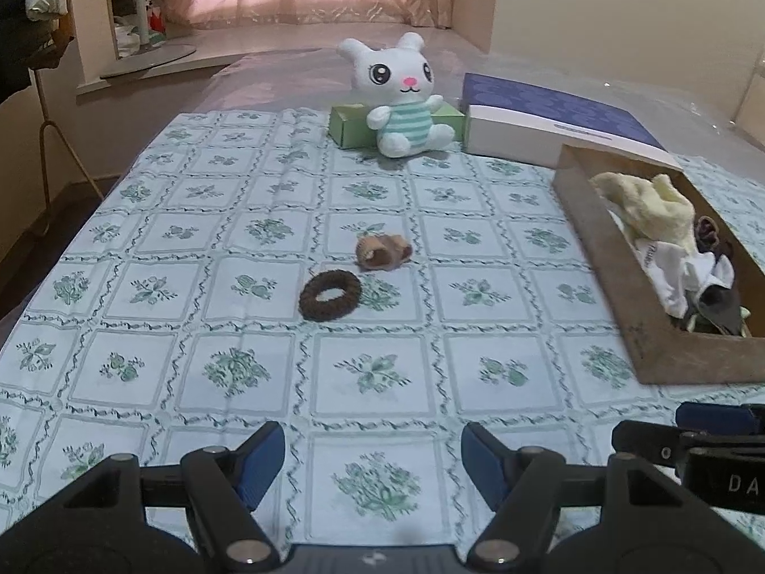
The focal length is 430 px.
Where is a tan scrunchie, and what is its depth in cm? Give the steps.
Position in the image: (384, 249)
Edge pixels: (383, 233), (384, 270)
Span in the image = sqrt((384 - 383)^2 + (270 - 233)^2) = 37 px
Actual span ≈ 3.4 cm
Depth = focal length * actual span / span in the image = 430 * 3.4 / 37 = 39.5 cm
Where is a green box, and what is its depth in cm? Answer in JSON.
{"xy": [348, 126], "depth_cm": 53.6}
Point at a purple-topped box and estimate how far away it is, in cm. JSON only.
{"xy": [556, 115], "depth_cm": 57.2}
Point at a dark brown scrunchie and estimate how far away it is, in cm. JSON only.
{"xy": [330, 295], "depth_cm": 35.5}
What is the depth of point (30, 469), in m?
0.221
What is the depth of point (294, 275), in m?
0.370
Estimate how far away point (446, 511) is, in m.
0.237
